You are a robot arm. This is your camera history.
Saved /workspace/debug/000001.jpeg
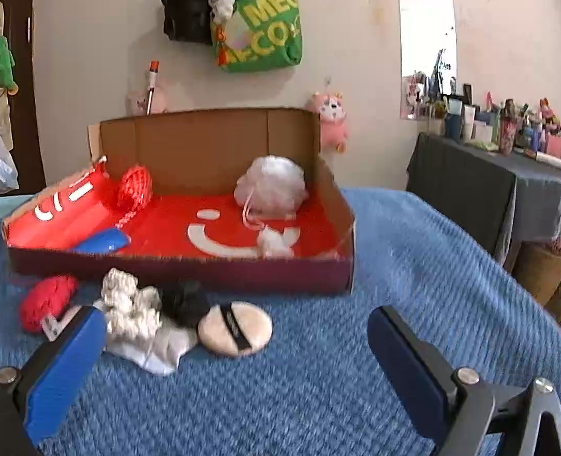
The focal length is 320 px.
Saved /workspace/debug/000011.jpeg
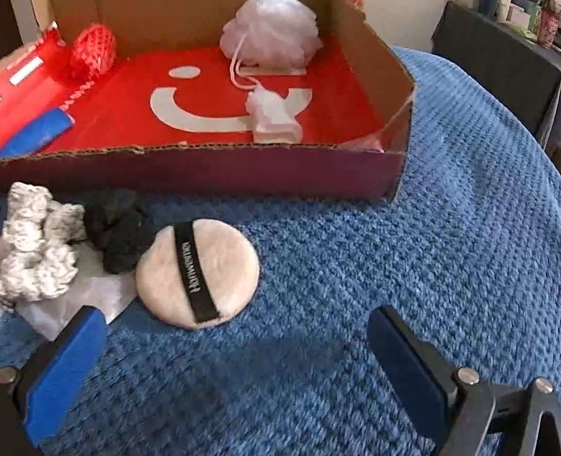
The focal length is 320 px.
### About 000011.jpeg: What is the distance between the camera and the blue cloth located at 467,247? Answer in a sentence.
From the lens, the blue cloth located at 467,247 is about 14.8 centimeters away.

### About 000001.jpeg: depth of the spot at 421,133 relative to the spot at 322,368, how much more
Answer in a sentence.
Relative to the camera, the spot at 421,133 is deeper than the spot at 322,368 by 104.2 centimeters.

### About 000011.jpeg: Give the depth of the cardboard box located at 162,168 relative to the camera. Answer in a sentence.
The distance between the lens and the cardboard box located at 162,168 is 13.9 centimeters.

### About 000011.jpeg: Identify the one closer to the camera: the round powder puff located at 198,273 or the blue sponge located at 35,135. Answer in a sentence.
In the depth comparison of the round powder puff located at 198,273 and the blue sponge located at 35,135, the closer one is the round powder puff.

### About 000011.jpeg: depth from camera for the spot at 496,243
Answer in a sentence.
Along the camera's viewing axis, the spot at 496,243 is 15.0 centimeters out.

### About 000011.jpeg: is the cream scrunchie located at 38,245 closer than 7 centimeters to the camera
No

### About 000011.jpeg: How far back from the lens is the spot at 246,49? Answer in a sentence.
The spot at 246,49 lies at roughly 25.7 centimeters from the camera.

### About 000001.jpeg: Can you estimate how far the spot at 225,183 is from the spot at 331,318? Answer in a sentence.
The vector from the spot at 331,318 to the spot at 225,183 has a length of 30.6 centimeters.

